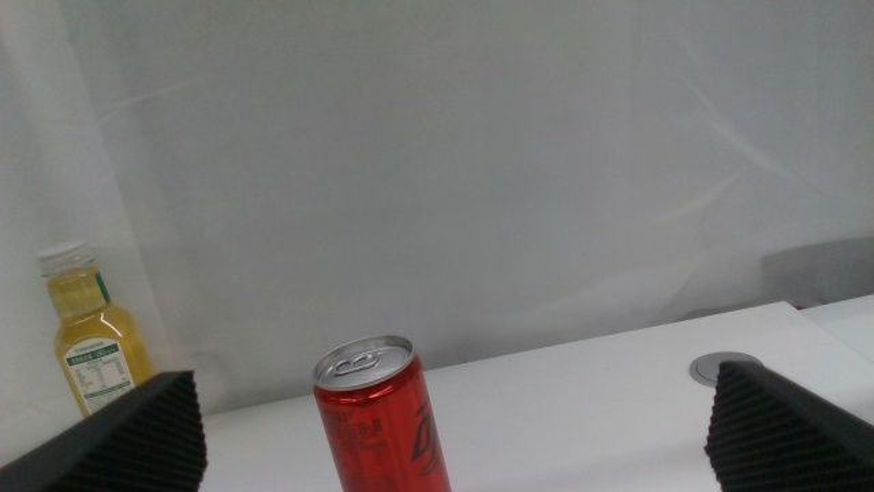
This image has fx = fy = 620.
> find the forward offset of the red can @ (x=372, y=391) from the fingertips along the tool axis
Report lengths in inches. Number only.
5.9
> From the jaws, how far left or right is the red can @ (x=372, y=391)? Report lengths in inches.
1.4 left
